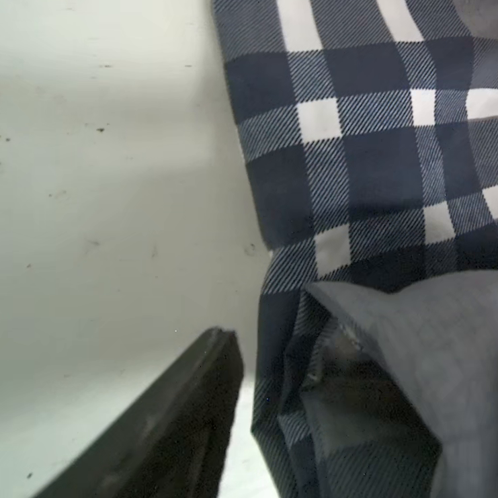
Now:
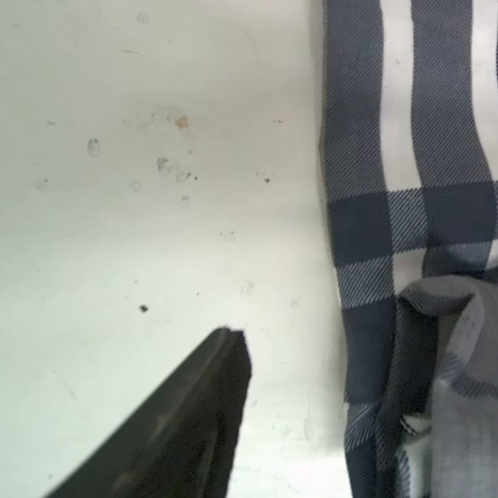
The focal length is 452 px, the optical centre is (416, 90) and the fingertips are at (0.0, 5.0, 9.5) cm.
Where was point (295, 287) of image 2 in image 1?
[155, 238]
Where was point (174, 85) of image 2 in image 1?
out of view
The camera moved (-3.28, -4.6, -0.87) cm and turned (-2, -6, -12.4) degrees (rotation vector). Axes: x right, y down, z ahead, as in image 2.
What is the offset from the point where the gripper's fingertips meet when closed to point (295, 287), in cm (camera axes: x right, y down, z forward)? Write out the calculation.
Match in image 1: (155, 238)
Lens distortion: small
With the camera's turn undone = (155, 238) rotated by (2, 6, 12.4) degrees = (194, 163)
Shift in y = 163 - 287 = -124 px
Pixels from centre = 163 - 90 = 73 px
Depth = (focal length × move down - pixels from centre × move ahead) / shift = (452 × (-4.6) - 73 × (-0.87)) / (-124) = (-2079.2 - (-63.51)) / (-124) = -2015.69 / (-124) = 16.3 cm
Right of the camera ≈ -4.4 cm
Down from the camera ≈ 6.7 cm
Offset = (right, down, depth) - fingertips = (-4.4, 6.7, 16.3) - (0.0, 5.0, 9.5) = (-4.4, 1.7, 6.8) cm
Between the fingers? no
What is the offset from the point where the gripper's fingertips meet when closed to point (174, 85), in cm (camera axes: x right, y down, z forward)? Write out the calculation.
Match in image 1: out of view, so can't triangulate
Depth by eye ≈ 16.3 cm
Right of the camera = (x - centre x) × depth / focal length = (174 - 416) × 16.3 / 452 = -8.7 cm
Down from the camera = (y - centre y) × depth / focal length = (85 - 90) × 16.3 / 452 = -0.2 cm
Offset = (right, down, depth) - fingertips = (-8.7, -0.2, 16.3) - (0.0, 5.0, 9.5) = (-8.7, -5.2, 6.8) cm
Between the fingers? no
